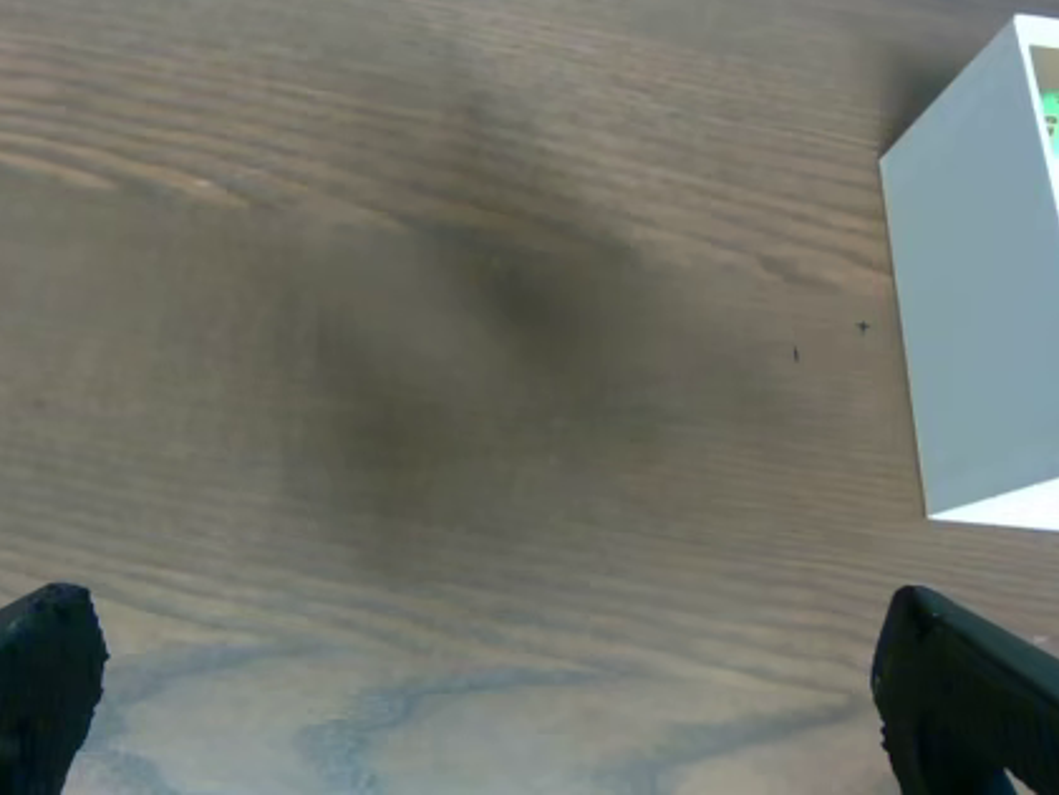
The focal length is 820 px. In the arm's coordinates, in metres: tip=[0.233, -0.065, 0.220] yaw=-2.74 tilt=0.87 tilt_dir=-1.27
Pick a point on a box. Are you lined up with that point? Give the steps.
Box: at (1027, 463)
Going straight down, the gripper lands at: (396, 672)
Gap right in the image ≈ 0.221 m
Gap up in the image ≈ 0.070 m
Image right, in the arm's axes = (cos(yaw), sin(yaw)) = (cos(-2.74), sin(-2.74)) = (-0.920, -0.391)
Image up, in the arm's axes = (-sin(yaw), cos(yaw)) = (0.391, -0.920)
Move = gap right × image right + gap up × image up = 0.221 × (-0.920, -0.391) + 0.070 × (0.391, -0.920) = (-0.176, -0.151) m
Goal = tip + move = (0.233, -0.065) + (-0.176, -0.151) = (0.057, -0.216) m
Distance to move = √((-0.176)² + (-0.151)²) = 0.232 m
Lined up (within 0.02 m)? 0.232 ≥ 0.02, so no
